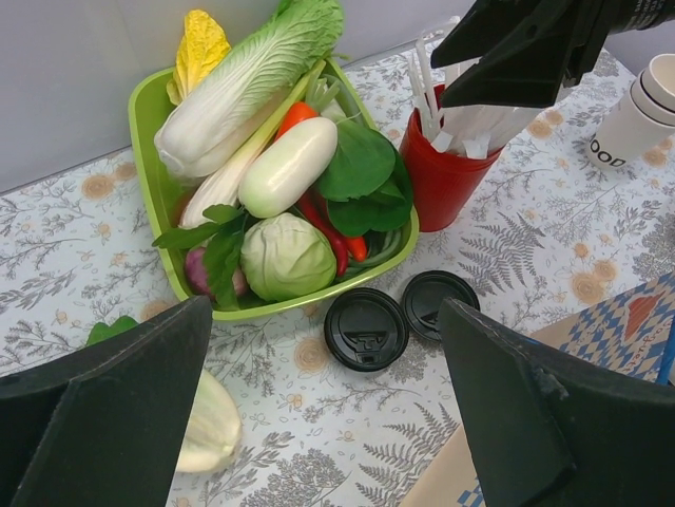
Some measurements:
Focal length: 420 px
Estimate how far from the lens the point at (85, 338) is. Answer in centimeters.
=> 45.9 cm
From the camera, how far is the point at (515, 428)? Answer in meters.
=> 0.090 m
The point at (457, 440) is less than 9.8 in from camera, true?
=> No
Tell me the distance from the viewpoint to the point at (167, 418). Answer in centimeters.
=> 11.1 cm
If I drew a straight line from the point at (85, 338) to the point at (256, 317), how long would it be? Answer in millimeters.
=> 210 mm
